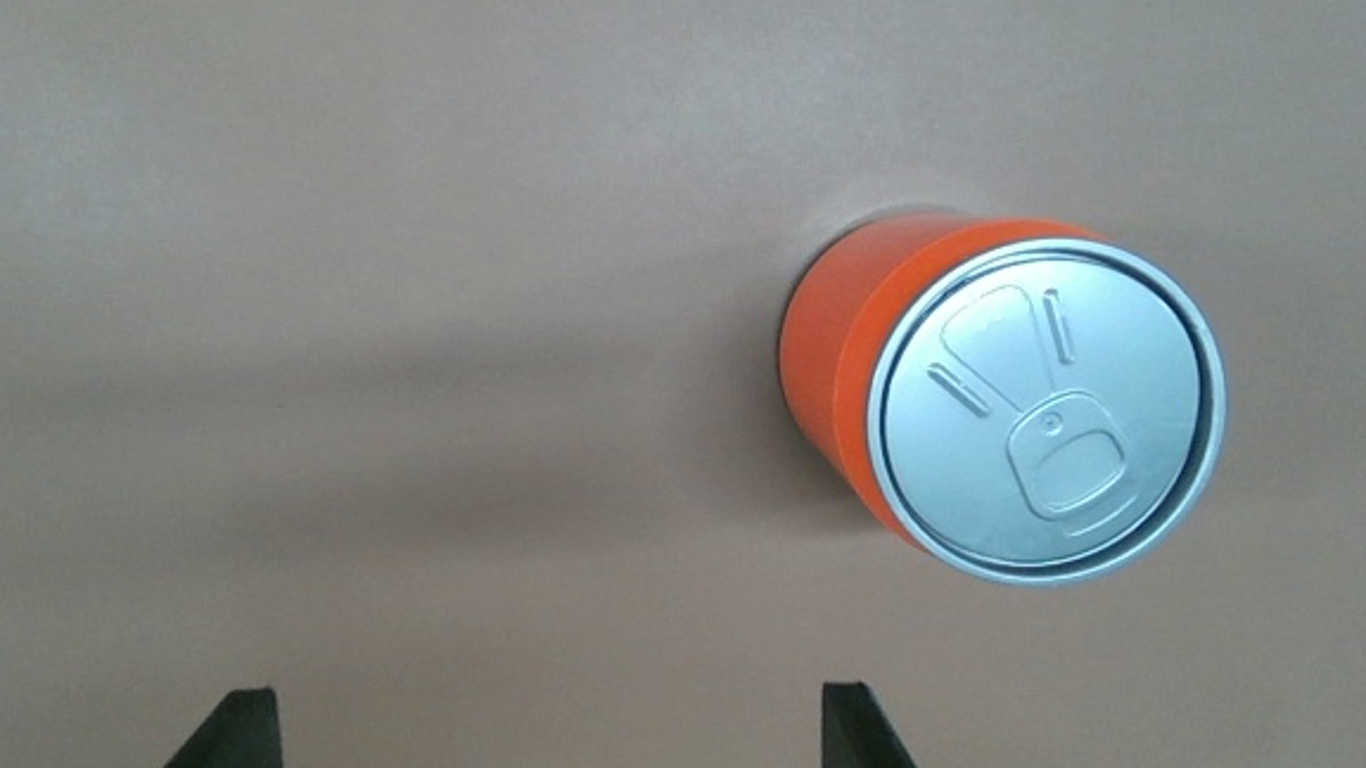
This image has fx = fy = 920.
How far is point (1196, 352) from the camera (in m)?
0.419
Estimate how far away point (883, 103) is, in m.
0.593
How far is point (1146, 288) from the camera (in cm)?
41.2
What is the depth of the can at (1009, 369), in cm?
42.1
